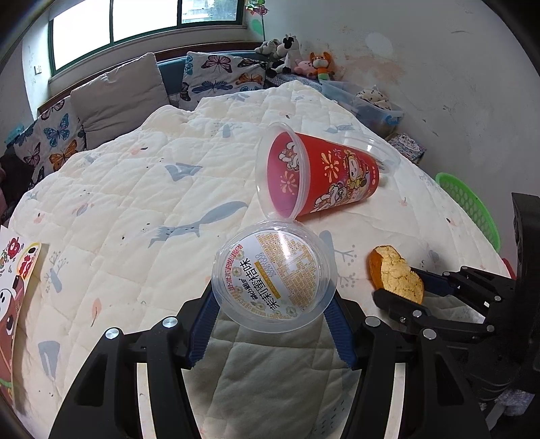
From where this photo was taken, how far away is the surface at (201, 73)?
About 1003 mm
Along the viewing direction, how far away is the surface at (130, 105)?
About 851 mm
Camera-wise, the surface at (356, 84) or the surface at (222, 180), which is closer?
The surface at (222, 180)
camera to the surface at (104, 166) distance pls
About 236 mm
